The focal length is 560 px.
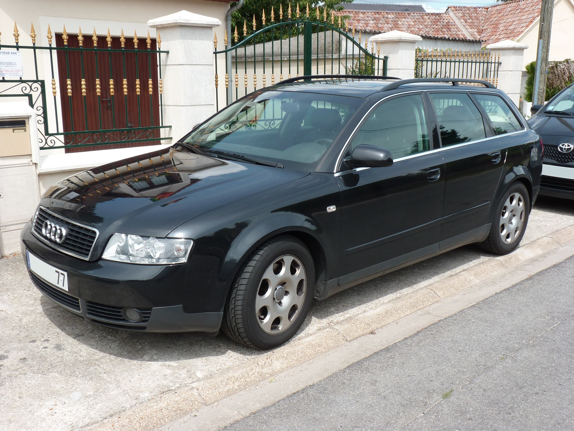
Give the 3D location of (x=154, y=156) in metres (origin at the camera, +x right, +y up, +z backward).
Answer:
(-1.06, 0.47, -4.50)

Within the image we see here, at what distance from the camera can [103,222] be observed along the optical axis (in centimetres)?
321

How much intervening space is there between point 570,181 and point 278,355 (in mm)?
5497

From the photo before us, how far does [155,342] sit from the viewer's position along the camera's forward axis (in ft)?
11.9

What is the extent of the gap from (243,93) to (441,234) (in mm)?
9852

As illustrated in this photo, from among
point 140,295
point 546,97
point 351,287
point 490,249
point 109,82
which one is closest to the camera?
point 140,295

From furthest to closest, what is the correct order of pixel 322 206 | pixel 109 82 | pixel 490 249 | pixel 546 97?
pixel 546 97 > pixel 109 82 > pixel 490 249 > pixel 322 206

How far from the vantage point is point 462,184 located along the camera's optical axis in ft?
15.6

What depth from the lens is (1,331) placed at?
12.2 feet

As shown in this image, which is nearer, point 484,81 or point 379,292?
point 379,292

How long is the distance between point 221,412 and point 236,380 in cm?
29

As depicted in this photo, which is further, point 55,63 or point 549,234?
point 55,63

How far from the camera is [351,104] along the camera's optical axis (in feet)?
13.7

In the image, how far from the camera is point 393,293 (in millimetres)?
4621

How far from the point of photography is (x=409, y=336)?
3891 millimetres

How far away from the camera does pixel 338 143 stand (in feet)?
12.8

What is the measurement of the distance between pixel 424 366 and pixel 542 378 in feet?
2.25

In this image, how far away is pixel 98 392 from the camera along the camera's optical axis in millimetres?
3055

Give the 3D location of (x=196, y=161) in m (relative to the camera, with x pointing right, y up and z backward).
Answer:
(-0.67, 0.40, -4.14)

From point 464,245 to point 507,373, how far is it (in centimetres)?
200

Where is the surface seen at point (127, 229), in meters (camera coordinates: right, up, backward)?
(-0.89, -0.08, -3.12)

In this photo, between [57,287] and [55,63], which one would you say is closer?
[57,287]

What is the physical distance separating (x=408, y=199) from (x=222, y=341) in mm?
1745
